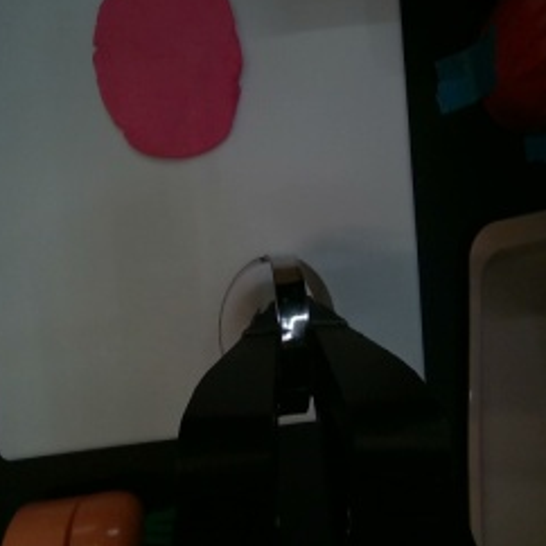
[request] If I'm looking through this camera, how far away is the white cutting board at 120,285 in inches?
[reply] 8.5
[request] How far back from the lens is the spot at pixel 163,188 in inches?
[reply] 8.4
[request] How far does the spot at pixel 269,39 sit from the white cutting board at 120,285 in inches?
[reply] 5.6
